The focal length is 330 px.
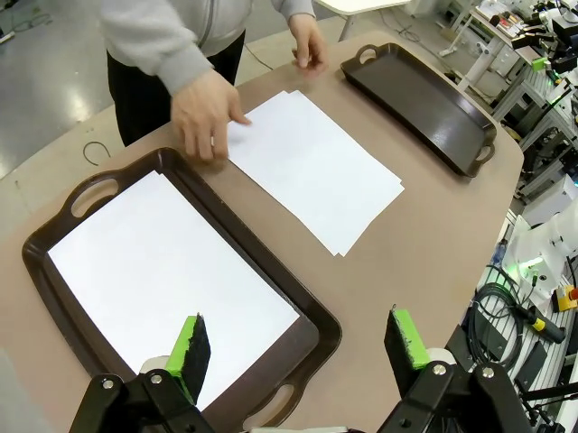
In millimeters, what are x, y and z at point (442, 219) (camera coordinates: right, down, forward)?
(295, 1, 573)

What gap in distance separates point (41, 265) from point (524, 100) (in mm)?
3031

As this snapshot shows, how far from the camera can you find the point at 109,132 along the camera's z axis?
1507 millimetres

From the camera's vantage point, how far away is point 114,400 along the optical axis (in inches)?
3.03

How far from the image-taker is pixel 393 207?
21.90 inches

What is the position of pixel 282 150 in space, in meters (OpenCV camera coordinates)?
(-0.009, -0.120, 0.558)

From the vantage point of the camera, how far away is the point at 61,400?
0.303m

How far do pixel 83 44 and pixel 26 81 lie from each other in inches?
20.29

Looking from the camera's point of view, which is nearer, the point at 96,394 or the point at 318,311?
the point at 96,394

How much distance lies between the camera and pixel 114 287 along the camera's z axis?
0.386 meters

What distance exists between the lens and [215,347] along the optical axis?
38.5cm

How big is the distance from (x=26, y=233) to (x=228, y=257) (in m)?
0.326

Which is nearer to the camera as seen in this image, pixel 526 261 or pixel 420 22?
pixel 526 261

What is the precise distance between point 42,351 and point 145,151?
351 millimetres

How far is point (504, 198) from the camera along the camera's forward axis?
653 mm

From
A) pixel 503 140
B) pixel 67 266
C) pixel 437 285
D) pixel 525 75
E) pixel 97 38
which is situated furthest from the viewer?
pixel 97 38

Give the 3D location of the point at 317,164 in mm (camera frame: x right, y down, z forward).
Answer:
(52, -95, 560)

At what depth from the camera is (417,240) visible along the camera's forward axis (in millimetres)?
537

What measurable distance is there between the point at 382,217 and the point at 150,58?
0.449 meters

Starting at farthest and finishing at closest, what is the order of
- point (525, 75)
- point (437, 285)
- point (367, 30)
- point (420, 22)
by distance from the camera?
point (420, 22), point (367, 30), point (525, 75), point (437, 285)

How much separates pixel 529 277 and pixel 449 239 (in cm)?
40.0

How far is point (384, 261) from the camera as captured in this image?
50.4 centimetres

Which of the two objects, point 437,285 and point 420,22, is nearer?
point 437,285
